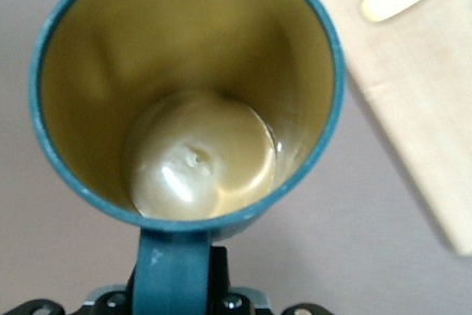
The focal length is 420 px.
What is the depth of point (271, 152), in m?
0.189
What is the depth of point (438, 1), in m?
0.318
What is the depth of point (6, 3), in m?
0.352
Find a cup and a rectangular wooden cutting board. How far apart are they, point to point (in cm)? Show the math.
Cup: at (186, 84), depth ≈ 18.9 cm
Rectangular wooden cutting board: at (450, 75), depth ≈ 31.8 cm
Difference in the image plane ≈ 19.7 cm
Depth difference = 31.8 − 18.9 = 12.9 cm
Distance = √(difference in the image plane² + depth difference²) = √(19.7² + 12.9²) = 23.5 cm
